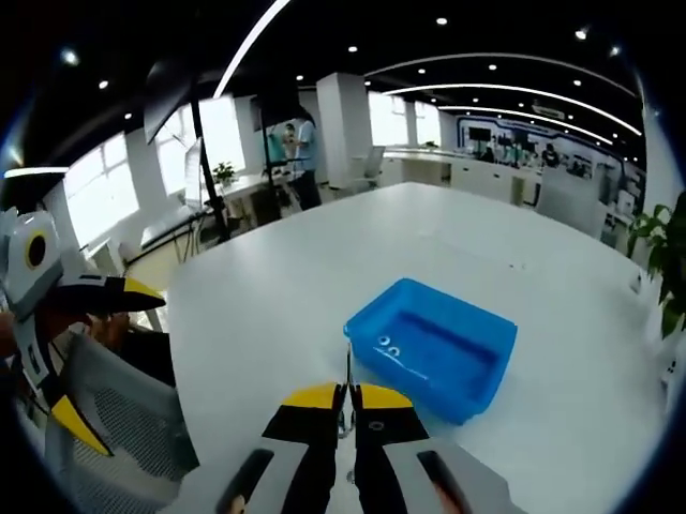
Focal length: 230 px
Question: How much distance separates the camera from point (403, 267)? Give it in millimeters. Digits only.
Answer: 417

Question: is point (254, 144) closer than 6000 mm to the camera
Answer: Yes

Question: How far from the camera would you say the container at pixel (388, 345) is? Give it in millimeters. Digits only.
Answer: 268

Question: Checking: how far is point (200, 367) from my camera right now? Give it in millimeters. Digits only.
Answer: 253

